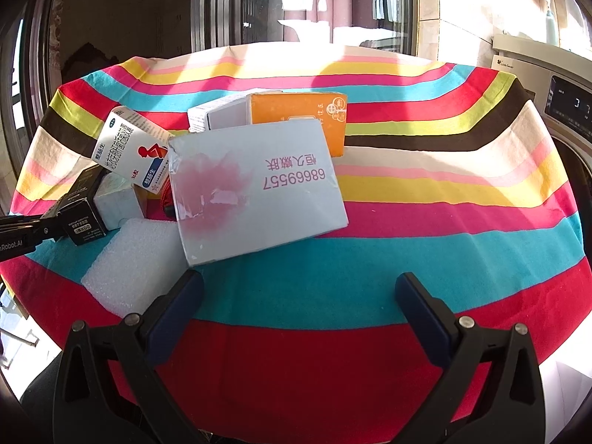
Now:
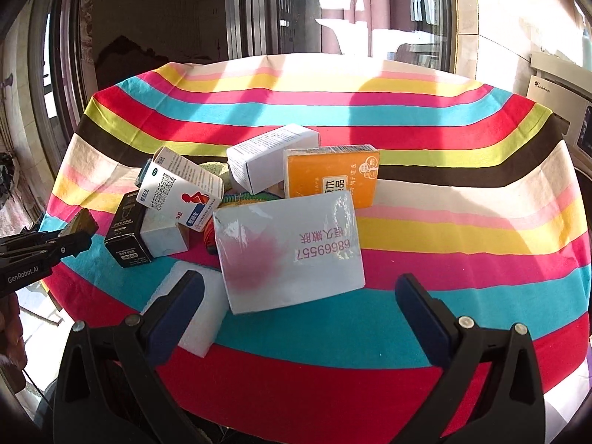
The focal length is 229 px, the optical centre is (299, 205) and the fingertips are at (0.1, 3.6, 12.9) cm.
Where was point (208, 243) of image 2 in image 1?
[165, 203]
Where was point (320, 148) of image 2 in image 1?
[285, 92]
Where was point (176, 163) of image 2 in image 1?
[135, 118]
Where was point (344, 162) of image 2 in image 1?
[310, 102]
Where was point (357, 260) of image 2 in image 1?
[336, 193]
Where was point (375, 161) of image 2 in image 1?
[343, 102]
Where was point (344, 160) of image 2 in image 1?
[311, 100]
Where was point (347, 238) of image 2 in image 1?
[321, 167]
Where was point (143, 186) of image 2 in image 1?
[99, 141]
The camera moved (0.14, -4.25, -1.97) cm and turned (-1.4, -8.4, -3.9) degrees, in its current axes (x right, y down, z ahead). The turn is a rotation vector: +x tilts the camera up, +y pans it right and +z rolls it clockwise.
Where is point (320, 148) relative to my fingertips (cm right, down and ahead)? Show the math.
Match in image 1: (285, 92)
Lens distortion: too large to triangulate
Depth ≈ 16.8 cm
Right of the camera = (x − centre x) × depth ÷ focal length = (320 − 299) × 16.8 ÷ 229 = 1.5 cm
Down from the camera = (y − centre y) × depth ÷ focal length = (148 − 205) × 16.8 ÷ 229 = -4.2 cm
From the fingertips = (right, down, depth) − fingertips = (1.5, -4.2, 16.8) − (0.1, 3.6, 12.9) = (1.4, -7.8, 3.9) cm
If I closed now, would that point be between the fingertips? no
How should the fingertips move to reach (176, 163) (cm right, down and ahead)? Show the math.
Match in image 1: (135, 118)
Lens distortion: too large to triangulate
Depth ≈ 16.5 cm
Right of the camera ≈ -10.1 cm
Down from the camera ≈ -3.4 cm
From the fingertips = (right, down, depth) − fingertips = (-10.1, -3.4, 16.5) − (0.1, 3.6, 12.9) = (-10.2, -7.0, 3.6) cm
If I closed now, would that point be between the fingertips? no
